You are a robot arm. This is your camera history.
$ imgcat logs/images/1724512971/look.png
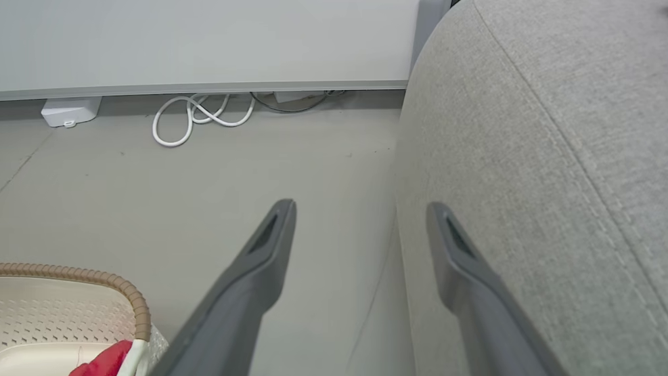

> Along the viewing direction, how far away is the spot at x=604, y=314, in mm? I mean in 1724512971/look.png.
99
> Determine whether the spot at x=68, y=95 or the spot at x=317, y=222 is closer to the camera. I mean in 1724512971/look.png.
spot at x=317, y=222
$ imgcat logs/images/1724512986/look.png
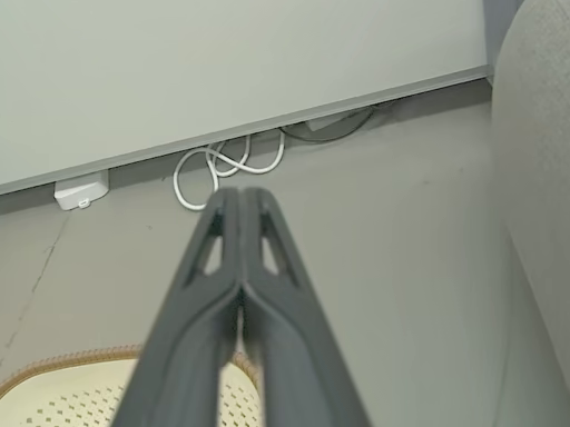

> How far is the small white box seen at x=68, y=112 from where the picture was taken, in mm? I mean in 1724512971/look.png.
710
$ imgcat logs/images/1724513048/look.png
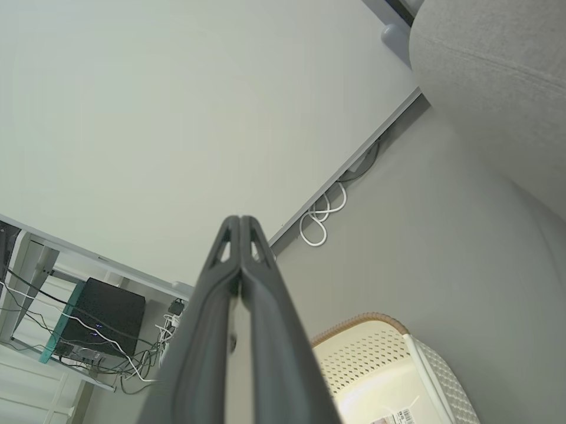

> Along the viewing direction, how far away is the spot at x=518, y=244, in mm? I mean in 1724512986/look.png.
498
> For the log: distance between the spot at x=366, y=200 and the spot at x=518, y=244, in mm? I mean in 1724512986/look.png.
303
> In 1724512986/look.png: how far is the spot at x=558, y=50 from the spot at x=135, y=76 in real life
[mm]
593
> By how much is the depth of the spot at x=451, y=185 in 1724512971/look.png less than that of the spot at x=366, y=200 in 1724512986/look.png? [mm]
581
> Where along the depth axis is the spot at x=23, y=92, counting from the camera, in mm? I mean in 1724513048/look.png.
554
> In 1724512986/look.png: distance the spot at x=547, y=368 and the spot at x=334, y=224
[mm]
314
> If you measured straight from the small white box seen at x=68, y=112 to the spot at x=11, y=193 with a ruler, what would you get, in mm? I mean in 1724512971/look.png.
199
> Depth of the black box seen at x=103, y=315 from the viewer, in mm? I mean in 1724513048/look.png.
1851
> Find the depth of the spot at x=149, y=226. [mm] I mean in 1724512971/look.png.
541
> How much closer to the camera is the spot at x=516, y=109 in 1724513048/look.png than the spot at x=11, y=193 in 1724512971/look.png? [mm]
350
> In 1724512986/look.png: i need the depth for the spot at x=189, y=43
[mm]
757
